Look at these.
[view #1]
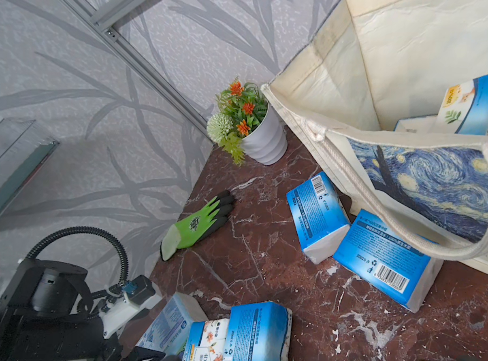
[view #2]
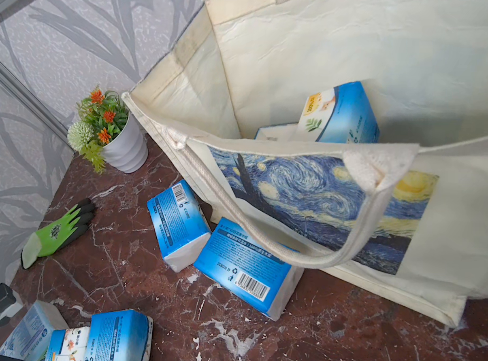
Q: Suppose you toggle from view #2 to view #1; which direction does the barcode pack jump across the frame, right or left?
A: Right
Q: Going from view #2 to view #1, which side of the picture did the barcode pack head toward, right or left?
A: Right
